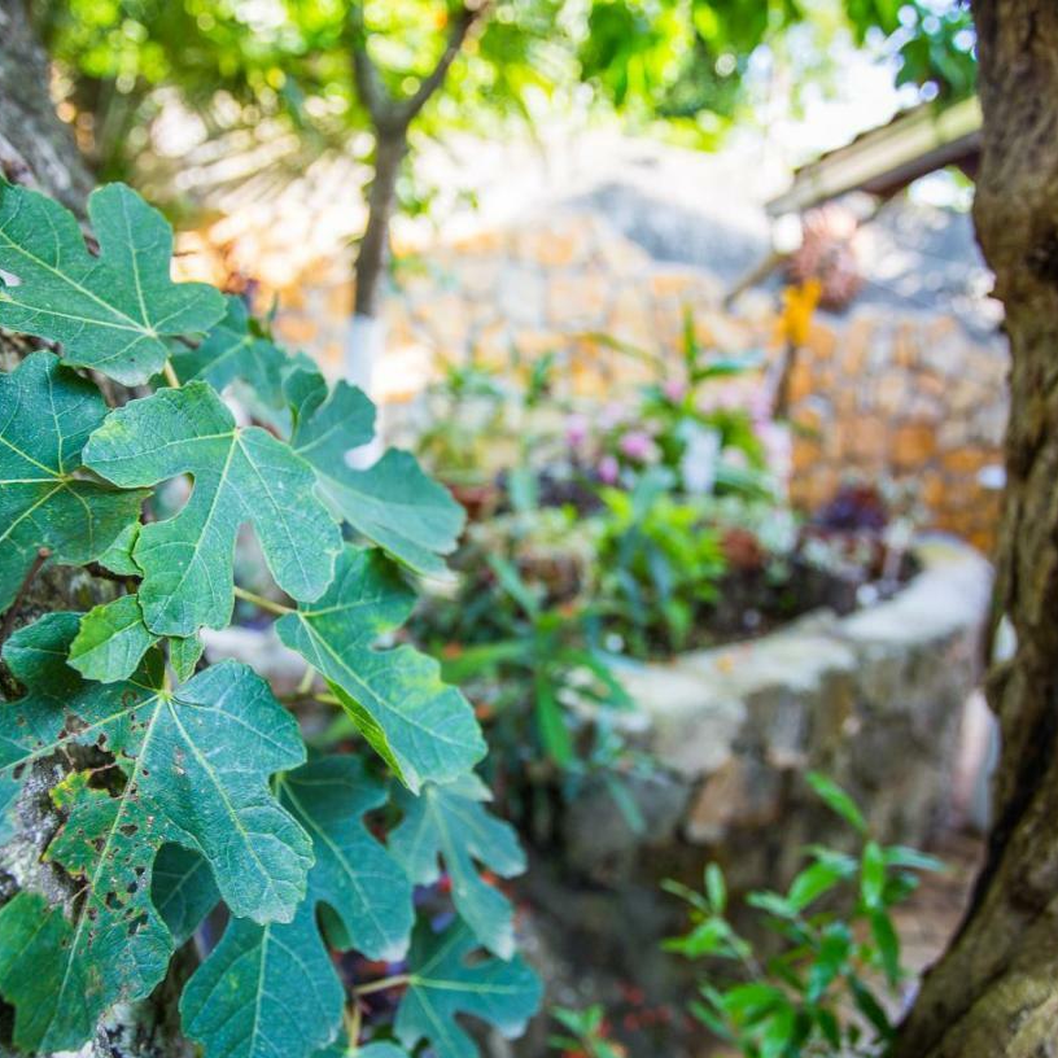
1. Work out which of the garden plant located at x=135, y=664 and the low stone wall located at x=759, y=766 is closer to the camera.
The garden plant is the nearer one.
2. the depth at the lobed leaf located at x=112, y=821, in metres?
Its depth is about 0.570 metres.
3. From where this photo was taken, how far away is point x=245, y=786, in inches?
Point x=245, y=786 sits about 22.8 inches away.
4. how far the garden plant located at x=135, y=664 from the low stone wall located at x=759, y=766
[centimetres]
They're about 150.8 centimetres apart.
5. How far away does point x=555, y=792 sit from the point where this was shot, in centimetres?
About 162.6 centimetres.
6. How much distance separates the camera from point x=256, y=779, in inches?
About 22.9 inches from the camera.
